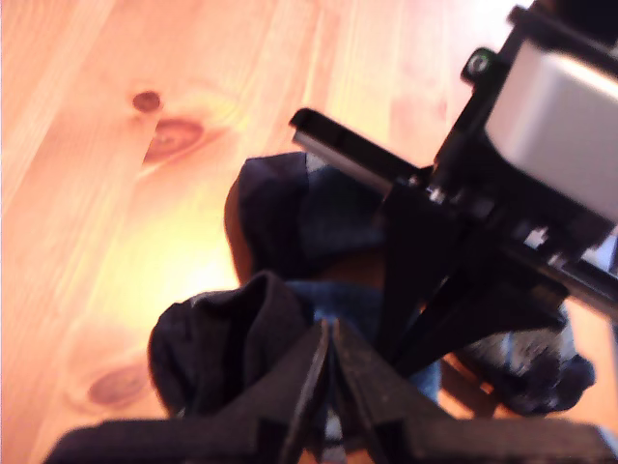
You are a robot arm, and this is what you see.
### Distance of the surface at (456, 209) from the lens? A rough figure will do. Tell me briefly.
Around 6 inches.

### Is the surface at (269, 309) nearer the camera than the surface at (44, 70), or is it the reverse? Answer in a sentence.
The surface at (269, 309) is closer to the camera.

### How much distance separates the camera from the surface at (128, 374)? A rough figure will do. Answer in a sentence.
I'd say 8 inches.

